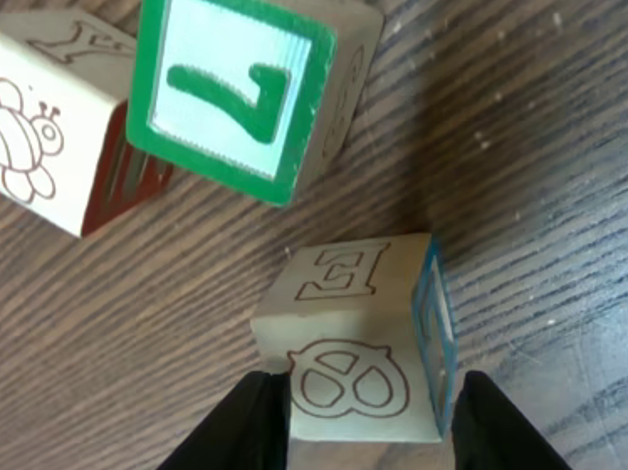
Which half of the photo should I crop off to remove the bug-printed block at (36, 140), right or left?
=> Left
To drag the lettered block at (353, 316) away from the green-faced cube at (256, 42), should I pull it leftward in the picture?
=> No
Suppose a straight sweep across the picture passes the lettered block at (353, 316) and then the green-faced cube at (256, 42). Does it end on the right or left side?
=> Left
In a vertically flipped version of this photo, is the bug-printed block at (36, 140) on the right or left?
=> Left
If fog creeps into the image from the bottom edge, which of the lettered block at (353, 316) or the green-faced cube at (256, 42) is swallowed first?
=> The lettered block
